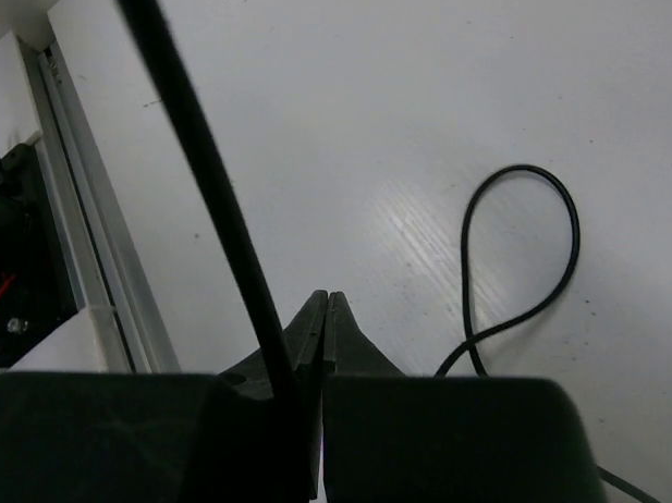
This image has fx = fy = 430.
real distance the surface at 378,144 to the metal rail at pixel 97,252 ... 0.230 metres.
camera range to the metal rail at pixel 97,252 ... 0.328 metres.
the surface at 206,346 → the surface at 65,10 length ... 0.443 metres.
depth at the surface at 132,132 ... 0.347 metres.
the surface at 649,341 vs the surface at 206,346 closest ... The surface at 649,341.
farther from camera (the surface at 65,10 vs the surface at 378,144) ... The surface at 65,10.
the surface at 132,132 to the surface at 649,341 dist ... 0.367 metres.
